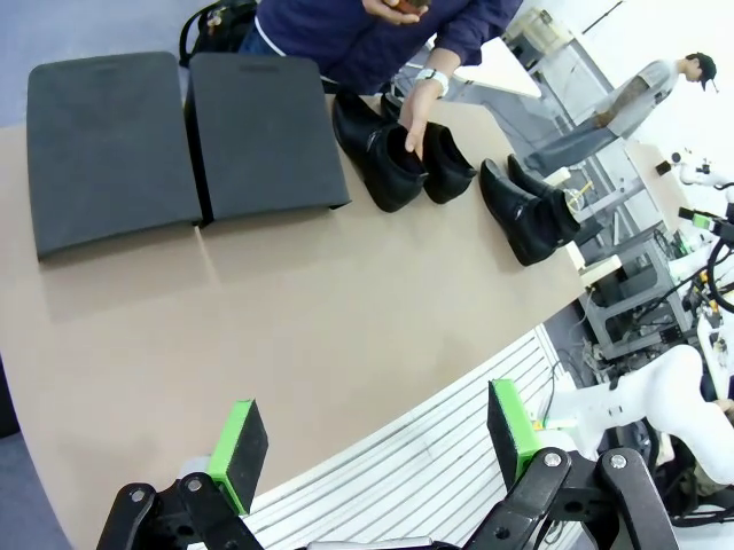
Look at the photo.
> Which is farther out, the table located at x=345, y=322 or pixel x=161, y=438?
The table located at x=345, y=322.
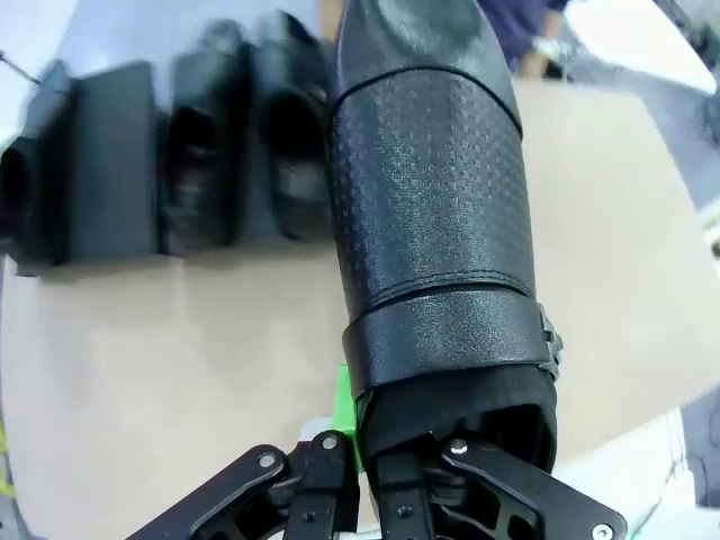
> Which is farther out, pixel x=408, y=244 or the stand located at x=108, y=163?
The stand located at x=108, y=163.
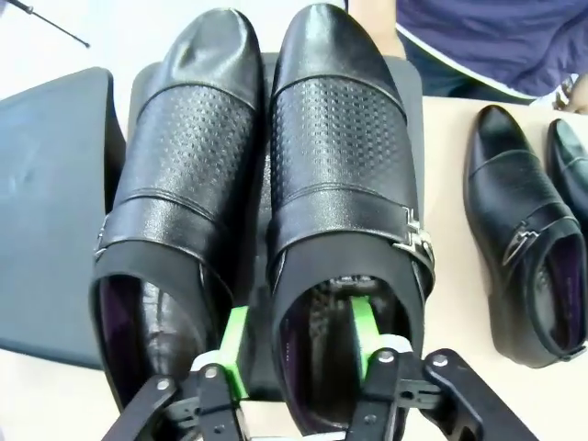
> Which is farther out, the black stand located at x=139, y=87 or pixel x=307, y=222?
The black stand located at x=139, y=87.
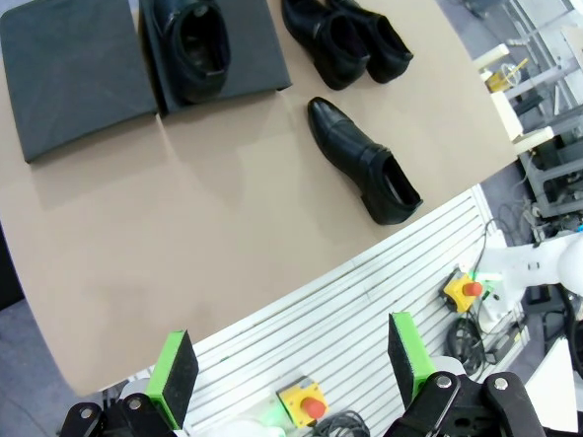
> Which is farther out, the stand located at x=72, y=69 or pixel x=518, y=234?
Pixel x=518, y=234.
